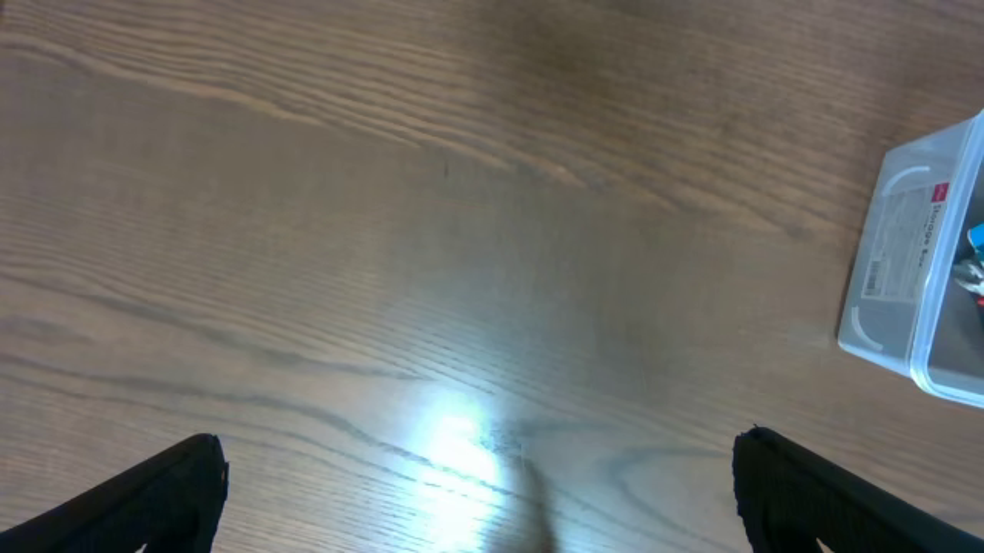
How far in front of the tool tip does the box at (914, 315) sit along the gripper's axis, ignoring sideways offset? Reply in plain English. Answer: Around 0.19 m forward.
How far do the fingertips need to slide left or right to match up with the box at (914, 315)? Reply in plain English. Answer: Something like 0.26 m right.
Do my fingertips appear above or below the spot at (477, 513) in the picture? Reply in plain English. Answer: The fingertips appear above the spot at (477, 513) in the picture.
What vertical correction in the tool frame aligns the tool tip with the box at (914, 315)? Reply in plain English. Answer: You'd move 0.08 m down.
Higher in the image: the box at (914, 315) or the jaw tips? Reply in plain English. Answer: In the image, the box at (914, 315) appears higher than the jaw tips.
